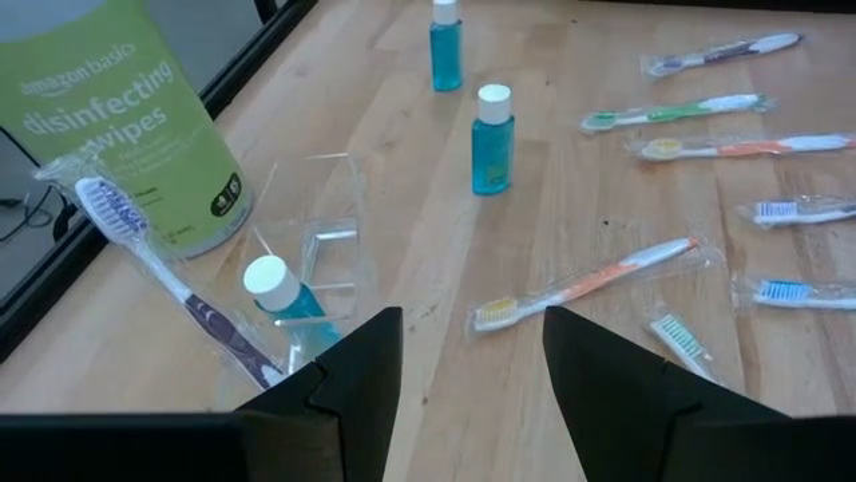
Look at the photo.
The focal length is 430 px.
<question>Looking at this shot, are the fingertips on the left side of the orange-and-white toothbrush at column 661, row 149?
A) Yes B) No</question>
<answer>A</answer>
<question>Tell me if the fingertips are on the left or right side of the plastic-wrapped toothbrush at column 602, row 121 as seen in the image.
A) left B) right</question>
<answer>A</answer>
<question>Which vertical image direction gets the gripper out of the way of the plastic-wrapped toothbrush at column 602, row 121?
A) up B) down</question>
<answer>B</answer>
